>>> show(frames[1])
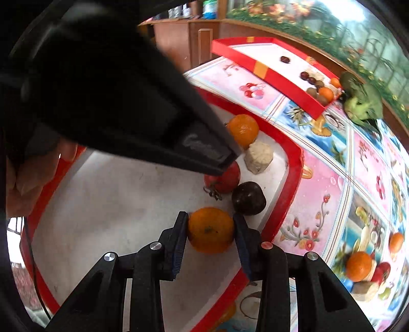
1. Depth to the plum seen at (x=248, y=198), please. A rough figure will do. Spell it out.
one hundred nineteen millimetres
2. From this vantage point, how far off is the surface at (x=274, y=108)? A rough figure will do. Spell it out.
two hundred two millimetres
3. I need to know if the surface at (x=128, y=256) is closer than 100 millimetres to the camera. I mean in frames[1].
yes
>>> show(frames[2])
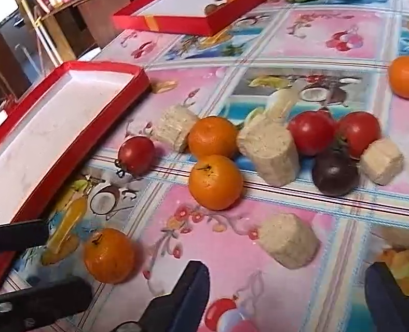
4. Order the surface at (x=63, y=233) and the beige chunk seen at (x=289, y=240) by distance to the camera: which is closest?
the beige chunk seen at (x=289, y=240)
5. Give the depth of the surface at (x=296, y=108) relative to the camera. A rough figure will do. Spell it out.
two hundred fifty-one millimetres
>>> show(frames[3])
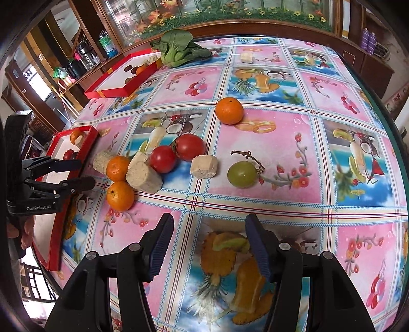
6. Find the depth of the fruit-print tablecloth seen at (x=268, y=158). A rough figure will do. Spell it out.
one hundred sixty-six millimetres
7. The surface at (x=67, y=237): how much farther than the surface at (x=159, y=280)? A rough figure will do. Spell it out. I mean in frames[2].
sixty-one millimetres
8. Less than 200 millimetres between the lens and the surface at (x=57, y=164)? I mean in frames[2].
no
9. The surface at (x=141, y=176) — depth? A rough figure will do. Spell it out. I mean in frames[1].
one hundred forty-one millimetres
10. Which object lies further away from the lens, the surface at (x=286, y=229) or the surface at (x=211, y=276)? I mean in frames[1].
the surface at (x=286, y=229)
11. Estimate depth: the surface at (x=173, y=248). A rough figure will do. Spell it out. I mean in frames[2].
two hundred five millimetres
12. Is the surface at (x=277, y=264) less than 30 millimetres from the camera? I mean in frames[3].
no
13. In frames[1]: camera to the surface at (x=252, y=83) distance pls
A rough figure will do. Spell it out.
two hundred twenty-eight millimetres
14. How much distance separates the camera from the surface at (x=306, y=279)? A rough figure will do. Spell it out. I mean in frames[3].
one hundred three millimetres
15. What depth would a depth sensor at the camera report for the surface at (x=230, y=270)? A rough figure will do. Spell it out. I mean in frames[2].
one hundred seventy-nine millimetres
